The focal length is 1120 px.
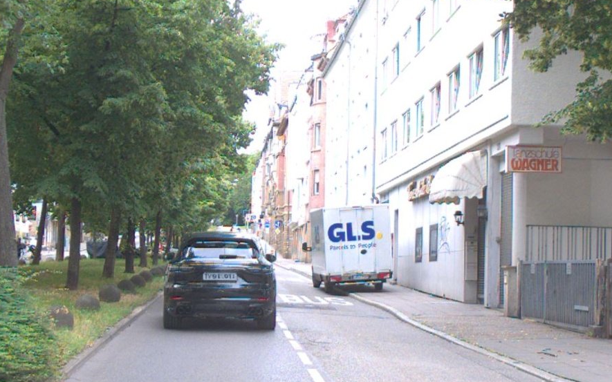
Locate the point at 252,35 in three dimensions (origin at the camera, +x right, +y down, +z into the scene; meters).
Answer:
(-1.38, -3.76, 28.42)

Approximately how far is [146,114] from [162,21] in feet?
6.48

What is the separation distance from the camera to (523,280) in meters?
25.5

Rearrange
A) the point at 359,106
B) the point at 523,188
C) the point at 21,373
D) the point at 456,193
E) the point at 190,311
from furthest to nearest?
1. the point at 359,106
2. the point at 456,193
3. the point at 523,188
4. the point at 190,311
5. the point at 21,373

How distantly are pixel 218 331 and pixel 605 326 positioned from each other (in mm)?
6929

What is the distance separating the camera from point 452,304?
31.9 meters

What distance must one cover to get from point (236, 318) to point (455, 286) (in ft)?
47.4

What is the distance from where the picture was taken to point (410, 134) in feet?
129

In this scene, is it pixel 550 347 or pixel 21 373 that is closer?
pixel 21 373

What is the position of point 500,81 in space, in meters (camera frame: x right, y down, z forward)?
(4.66, -2.51, 27.15)

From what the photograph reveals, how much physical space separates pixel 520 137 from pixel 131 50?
8.86 metres

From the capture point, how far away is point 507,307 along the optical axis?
26.0m

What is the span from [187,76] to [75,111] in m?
3.87

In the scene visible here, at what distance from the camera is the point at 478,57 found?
98.1 ft

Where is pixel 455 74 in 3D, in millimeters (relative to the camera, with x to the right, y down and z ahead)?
(4258, -3170, 32221)

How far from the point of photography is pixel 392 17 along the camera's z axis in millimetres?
44737

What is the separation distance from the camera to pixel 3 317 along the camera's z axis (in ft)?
31.6

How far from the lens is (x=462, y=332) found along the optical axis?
875 inches

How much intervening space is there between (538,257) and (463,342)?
6.91m

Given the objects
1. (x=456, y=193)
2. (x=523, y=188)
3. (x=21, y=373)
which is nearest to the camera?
(x=21, y=373)

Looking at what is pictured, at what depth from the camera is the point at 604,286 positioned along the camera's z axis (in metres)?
20.3

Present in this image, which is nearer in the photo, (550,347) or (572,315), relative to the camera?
(550,347)

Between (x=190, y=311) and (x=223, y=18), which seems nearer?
(x=190, y=311)
